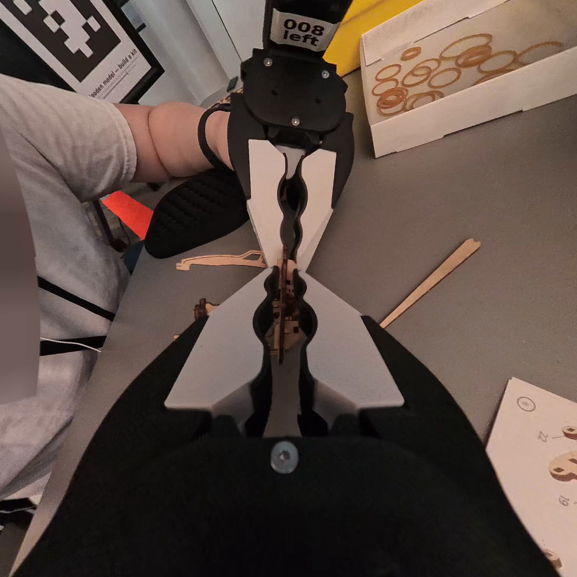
- Please report the distance between the lens and the black-and-white square marker board at (x=71, y=37). Roughly is fine. Write numbers in words.
- fifty-four centimetres
- Please report the distance between the lens and the white cardboard box at (x=453, y=118). Roughly is fine. Write numbers in words.
- twenty centimetres
- Please report the distance between the lens and pixel (x=522, y=416). Roughly is fine. Write numbers in words.
- twelve centimetres
- Please report the distance between the lens and pixel (x=264, y=147). Roughly is fine. Write numbers in words.
- sixteen centimetres
- Please report the distance between the lens and pixel (x=482, y=418). Roughly is fine. Write numbers in words.
- twelve centimetres
